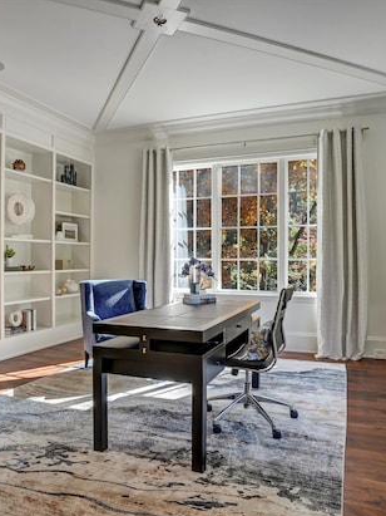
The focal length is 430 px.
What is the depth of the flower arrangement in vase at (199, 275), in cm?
366.2
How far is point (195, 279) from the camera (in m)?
3.688
